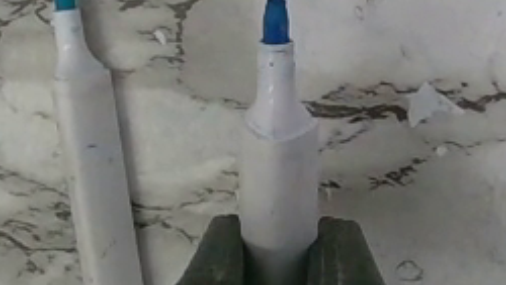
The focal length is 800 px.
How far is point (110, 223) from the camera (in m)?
0.170
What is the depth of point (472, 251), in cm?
16.9
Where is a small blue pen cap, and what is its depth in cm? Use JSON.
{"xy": [274, 11], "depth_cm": 14.1}
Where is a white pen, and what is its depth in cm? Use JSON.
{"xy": [86, 91], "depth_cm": 16.2}
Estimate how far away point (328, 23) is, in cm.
15.9
